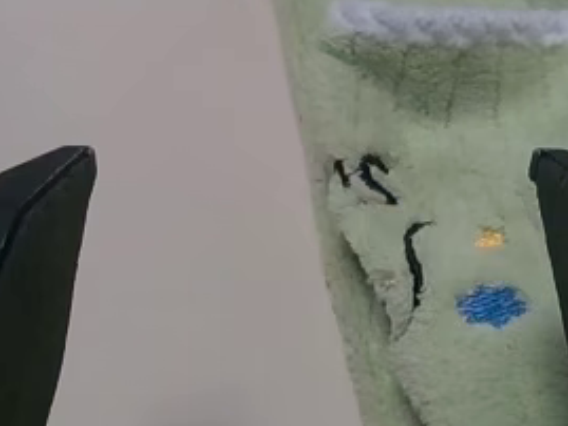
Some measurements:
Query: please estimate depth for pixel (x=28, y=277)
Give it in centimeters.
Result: About 9.8 centimeters from the camera.
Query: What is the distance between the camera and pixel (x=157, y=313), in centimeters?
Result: 19.1 centimeters from the camera.
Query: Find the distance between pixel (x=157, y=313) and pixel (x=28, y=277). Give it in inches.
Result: It comes to 3.7 inches.
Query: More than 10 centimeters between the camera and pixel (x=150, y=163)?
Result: Yes.
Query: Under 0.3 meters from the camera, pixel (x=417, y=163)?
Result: Yes.
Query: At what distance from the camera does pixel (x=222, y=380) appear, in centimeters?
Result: About 18.2 centimeters.
